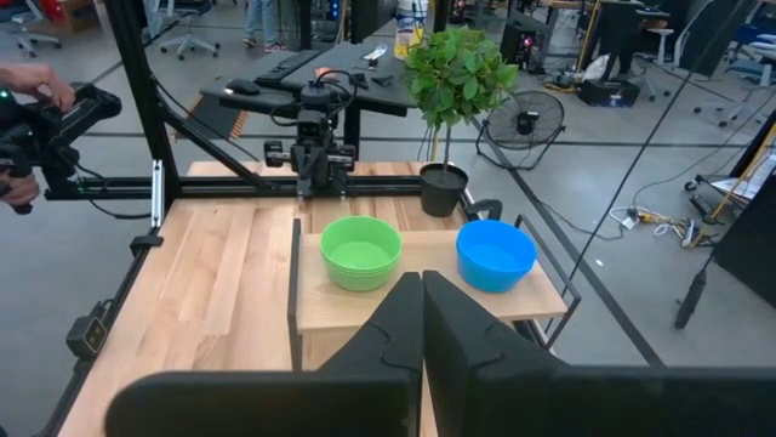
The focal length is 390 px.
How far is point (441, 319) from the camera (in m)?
0.080
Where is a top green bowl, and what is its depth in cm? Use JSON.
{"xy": [359, 238], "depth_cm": 63.0}
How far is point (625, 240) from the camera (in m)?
2.338
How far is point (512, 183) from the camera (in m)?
2.738
